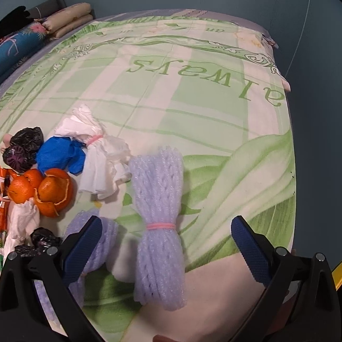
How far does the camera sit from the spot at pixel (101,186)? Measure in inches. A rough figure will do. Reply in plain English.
The spot at pixel (101,186) has a depth from the camera of 6 in.
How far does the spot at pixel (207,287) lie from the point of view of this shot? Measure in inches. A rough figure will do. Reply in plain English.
The distance from the camera to the spot at pixel (207,287) is 5 in.
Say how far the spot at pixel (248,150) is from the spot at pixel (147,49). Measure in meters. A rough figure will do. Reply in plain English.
Measured point to point, the spot at pixel (248,150) and the spot at pixel (147,49) are 0.35 m apart.
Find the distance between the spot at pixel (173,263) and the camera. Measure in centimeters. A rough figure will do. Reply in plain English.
In this image, the depth of the spot at pixel (173,263) is roughly 12 cm.
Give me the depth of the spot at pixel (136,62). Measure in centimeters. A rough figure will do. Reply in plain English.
The distance between the lens and the spot at pixel (136,62) is 30 cm.
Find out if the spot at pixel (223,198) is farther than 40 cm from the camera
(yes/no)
no
